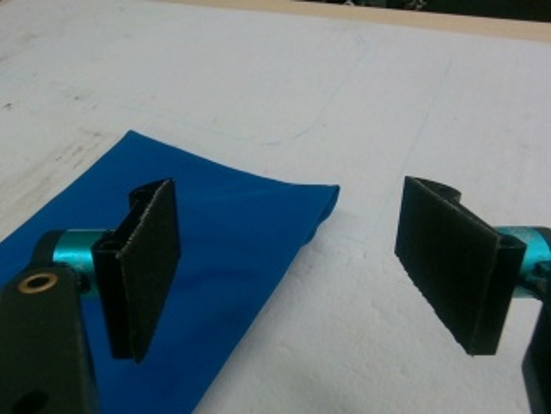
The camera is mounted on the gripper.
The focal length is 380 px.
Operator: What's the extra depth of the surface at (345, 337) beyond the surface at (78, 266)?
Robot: 10.1cm.
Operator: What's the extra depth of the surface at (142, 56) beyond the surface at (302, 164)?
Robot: 13.6cm.
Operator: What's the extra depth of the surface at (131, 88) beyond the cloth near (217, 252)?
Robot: 14.0cm.
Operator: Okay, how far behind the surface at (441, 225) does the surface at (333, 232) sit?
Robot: 12.6cm.
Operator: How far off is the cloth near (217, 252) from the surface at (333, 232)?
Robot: 6.6cm.
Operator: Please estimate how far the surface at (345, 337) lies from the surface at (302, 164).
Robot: 11.9cm.
